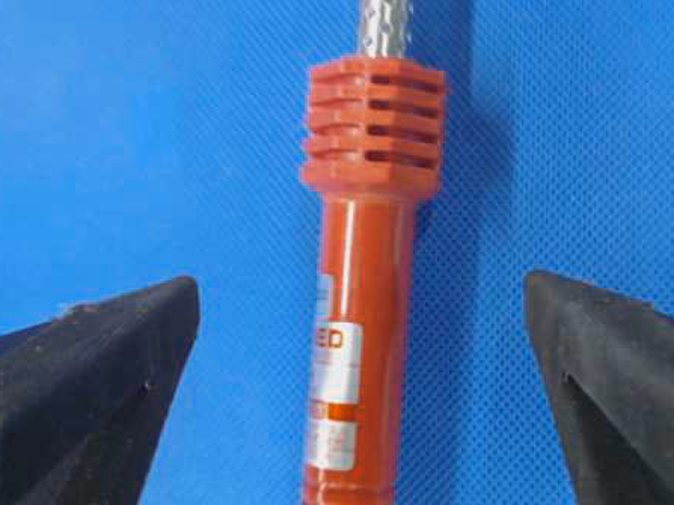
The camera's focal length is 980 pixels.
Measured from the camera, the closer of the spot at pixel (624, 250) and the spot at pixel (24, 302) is the spot at pixel (624, 250).
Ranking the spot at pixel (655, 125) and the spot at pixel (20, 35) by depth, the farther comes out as the spot at pixel (20, 35).
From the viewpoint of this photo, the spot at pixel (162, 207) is 195 millimeters away.
